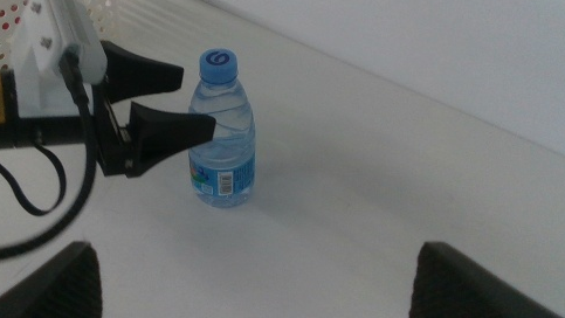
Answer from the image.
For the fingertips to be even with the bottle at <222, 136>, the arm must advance 0.319m.
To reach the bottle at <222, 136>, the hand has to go left.
